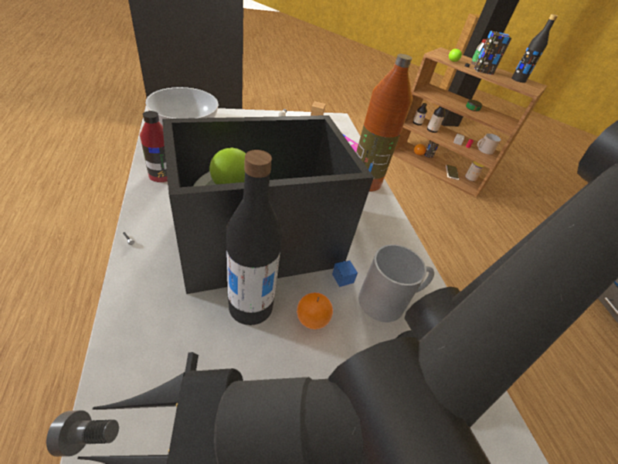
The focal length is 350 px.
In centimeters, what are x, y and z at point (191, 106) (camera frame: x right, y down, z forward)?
(-34.5, -36.8, 102.5)

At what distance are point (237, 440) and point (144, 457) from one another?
10.1 centimetres

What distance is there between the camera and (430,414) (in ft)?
0.79

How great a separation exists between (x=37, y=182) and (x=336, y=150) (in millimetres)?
1744

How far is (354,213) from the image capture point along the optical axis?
59.2cm

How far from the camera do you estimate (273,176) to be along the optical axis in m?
0.72

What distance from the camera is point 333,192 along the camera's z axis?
1.776 feet

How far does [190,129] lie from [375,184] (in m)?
0.47

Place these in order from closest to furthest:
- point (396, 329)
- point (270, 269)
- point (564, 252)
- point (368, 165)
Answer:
point (564, 252) < point (270, 269) < point (396, 329) < point (368, 165)

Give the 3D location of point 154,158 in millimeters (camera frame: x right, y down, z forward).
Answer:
(-332, -157, 754)

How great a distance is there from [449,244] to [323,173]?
4.343ft

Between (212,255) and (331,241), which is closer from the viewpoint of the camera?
(212,255)

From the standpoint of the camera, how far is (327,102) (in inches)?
110.63

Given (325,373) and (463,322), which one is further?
(325,373)

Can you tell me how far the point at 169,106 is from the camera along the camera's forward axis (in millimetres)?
1003

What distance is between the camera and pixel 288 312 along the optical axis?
0.61 meters

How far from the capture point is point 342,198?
55.7cm
